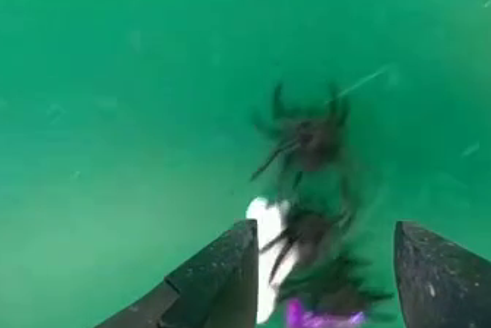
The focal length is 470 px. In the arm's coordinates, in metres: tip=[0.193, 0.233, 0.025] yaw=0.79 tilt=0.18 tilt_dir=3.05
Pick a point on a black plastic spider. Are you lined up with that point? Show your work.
Black plastic spider: at (307, 133)
Going straight down, the gripper lands at: (331, 203)
Error right in the picture ≈ -0.007 m
Error up in the picture ≈ 0.020 m
Picture right, in the arm's axes = (cos(yaw), sin(yaw)) = (cos(0.79), sin(0.79)) = (0.704, 0.710)
Picture up, in the arm's axes = (-sin(yaw), cos(yaw)) = (-0.710, 0.704)
Move = error right × picture right + error up × picture up = -0.007 × (0.704, 0.710) + 0.020 × (-0.710, 0.704) = (-0.019, 0.009) m
Goal = tip + move = (0.193, 0.233) + (-0.019, 0.009) = (0.174, 0.242) m
Distance to move = √((-0.019)² + 0.009²) = 0.021 m
Lined up (within 0.02 m)? 0.021 ≥ 0.02, so no
